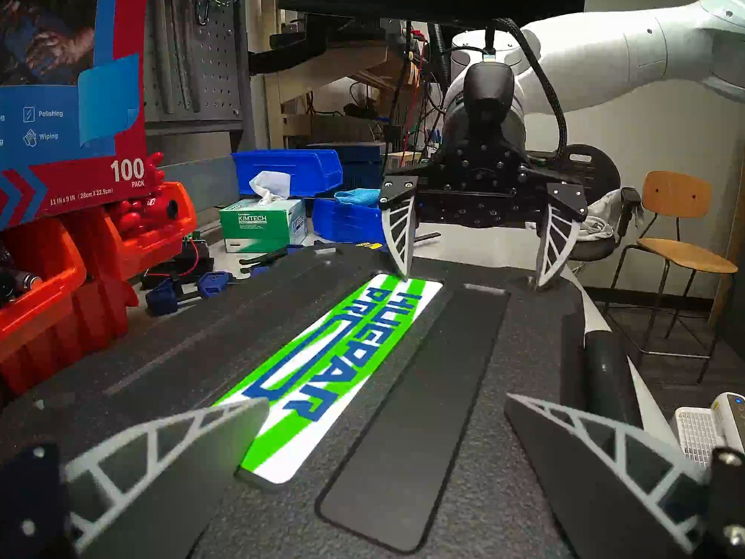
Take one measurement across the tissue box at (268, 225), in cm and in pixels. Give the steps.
True size ≈ 14.4 cm
Edges: (221, 225), (305, 225)
Apparent size = 305 − 221 = 84 px
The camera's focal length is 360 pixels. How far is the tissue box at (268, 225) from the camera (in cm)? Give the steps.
Distance = focal length × true size / apparent size = 360 × 14.4 / 84 = 61.7 cm
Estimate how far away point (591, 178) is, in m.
1.719
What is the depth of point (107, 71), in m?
0.225
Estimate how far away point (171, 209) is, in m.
0.316
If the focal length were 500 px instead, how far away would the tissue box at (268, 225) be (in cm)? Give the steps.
Distance = focal length × true size / apparent size = 500 × 14.4 / 84 = 85.7 cm
